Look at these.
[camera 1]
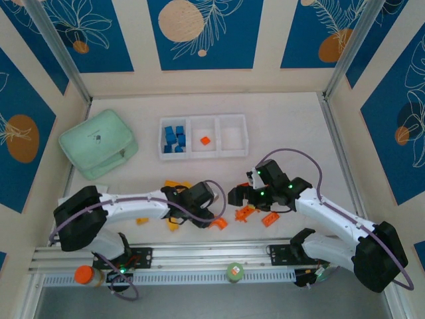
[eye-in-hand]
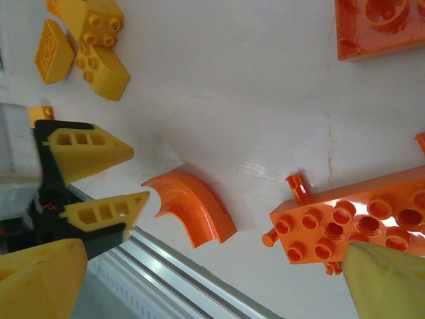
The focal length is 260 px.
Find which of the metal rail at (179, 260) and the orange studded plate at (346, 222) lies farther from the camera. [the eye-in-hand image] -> Out of the metal rail at (179, 260) and the orange studded plate at (346, 222), the one further from the camera is the metal rail.
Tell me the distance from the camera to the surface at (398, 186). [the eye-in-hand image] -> Measured from the camera, the surface at (398, 186) is 4.2 inches away.
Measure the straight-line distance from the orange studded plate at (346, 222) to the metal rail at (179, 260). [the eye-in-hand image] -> The segment joining the orange studded plate at (346, 222) and the metal rail at (179, 260) has a length of 6.7 inches.
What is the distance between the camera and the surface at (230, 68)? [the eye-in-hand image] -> The range from the camera to the surface at (230, 68) is 6.4 inches.
